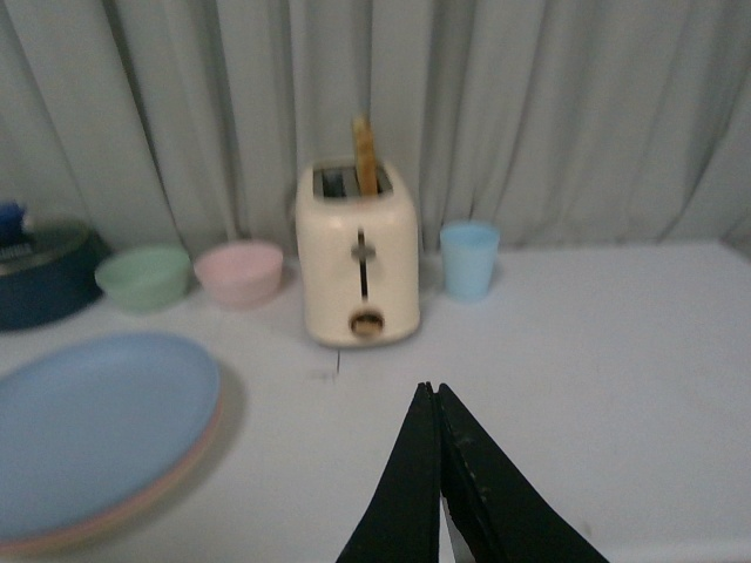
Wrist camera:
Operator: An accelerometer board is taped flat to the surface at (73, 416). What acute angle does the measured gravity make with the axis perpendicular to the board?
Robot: 2 deg
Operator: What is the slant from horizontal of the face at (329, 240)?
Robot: 83 deg
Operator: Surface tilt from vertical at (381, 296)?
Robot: 3 deg
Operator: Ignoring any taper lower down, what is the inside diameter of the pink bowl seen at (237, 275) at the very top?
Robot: 115 millimetres
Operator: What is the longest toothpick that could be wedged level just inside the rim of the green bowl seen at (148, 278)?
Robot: 111 millimetres
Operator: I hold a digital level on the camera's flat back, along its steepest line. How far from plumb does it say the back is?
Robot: 29 deg
